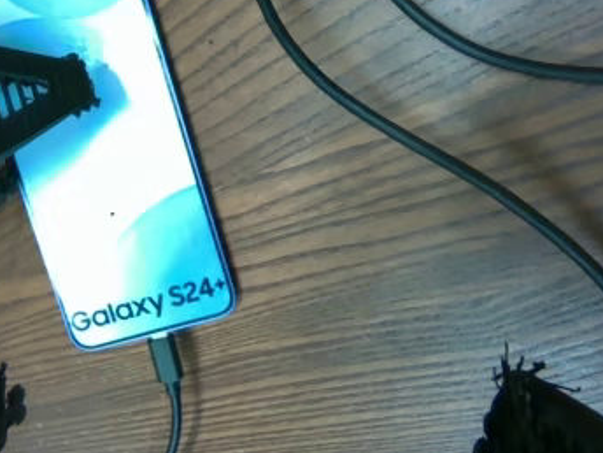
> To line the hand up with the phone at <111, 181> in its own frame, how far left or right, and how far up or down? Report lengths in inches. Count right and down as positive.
(-2.5, 1.1)
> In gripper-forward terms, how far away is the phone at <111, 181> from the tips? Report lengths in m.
0.154
